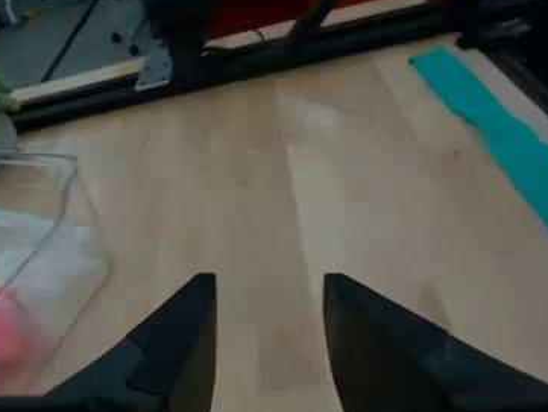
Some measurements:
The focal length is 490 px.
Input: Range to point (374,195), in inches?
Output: about 17.8 inches
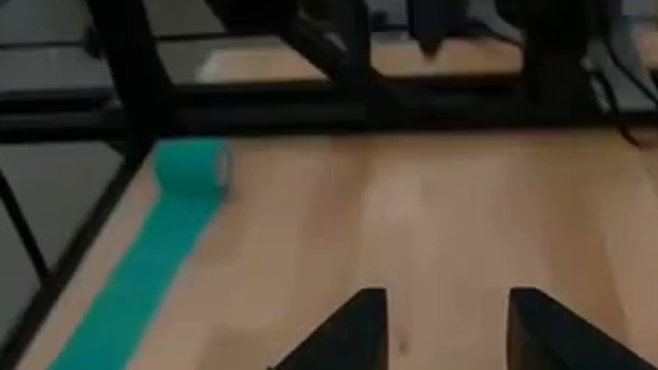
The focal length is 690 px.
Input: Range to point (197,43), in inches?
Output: about 114.0 inches
